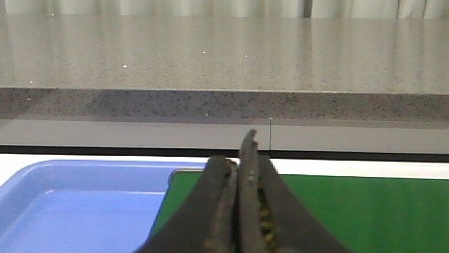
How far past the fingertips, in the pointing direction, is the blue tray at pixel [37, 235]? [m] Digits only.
0.270

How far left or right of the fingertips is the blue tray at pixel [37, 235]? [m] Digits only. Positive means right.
-0.183

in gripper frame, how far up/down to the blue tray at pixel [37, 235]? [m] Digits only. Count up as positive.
-0.217

